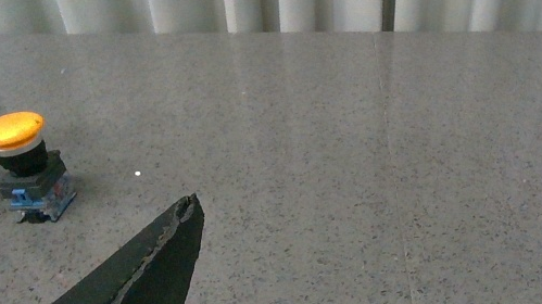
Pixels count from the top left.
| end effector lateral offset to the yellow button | Left by 8.7 inches. |
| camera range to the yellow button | 11.3 inches. |
